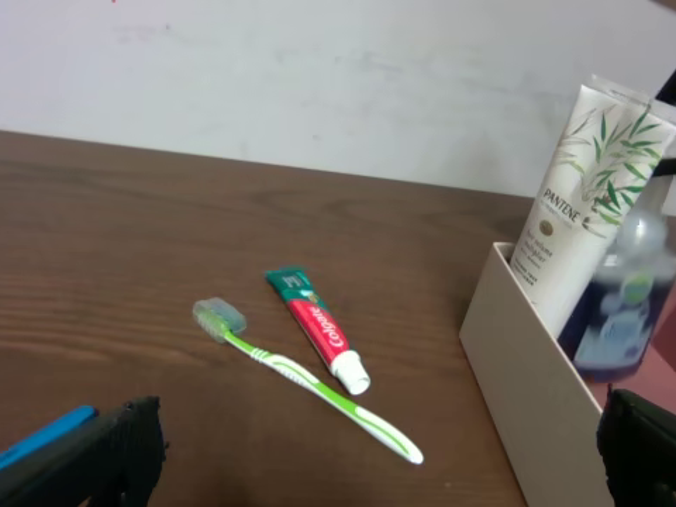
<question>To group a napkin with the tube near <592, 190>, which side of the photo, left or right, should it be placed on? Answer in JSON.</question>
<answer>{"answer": "right"}</answer>
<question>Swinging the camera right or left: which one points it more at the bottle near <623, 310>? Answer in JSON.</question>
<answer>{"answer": "right"}</answer>
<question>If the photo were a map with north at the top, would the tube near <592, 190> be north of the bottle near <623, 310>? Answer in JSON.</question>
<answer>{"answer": "yes"}</answer>
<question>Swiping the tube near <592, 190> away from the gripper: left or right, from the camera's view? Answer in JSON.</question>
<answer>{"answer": "right"}</answer>
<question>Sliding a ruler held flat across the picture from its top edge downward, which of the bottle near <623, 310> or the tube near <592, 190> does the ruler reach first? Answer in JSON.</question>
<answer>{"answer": "the tube"}</answer>
